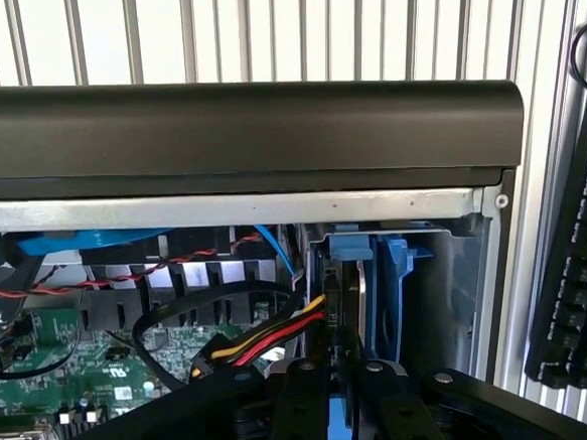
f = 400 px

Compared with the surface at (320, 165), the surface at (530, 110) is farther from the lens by 7 in.
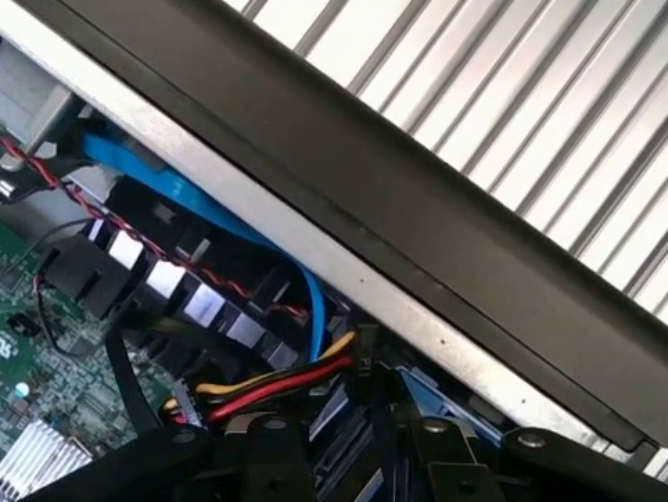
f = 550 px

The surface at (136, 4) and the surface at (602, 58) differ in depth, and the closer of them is the surface at (136, 4).
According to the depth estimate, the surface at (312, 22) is 13 in from the camera.
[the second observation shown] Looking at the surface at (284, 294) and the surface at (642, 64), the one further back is the surface at (642, 64).
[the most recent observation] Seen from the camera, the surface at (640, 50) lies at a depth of 13 in.
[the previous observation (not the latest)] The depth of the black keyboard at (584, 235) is 12 in.
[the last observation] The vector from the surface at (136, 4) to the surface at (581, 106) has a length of 10 in.
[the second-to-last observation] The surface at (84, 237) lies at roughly 6 in from the camera.
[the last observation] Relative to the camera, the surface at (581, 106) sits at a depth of 13 in.
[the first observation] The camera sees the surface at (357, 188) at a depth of 6 in.
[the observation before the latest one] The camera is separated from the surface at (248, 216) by 6 in.
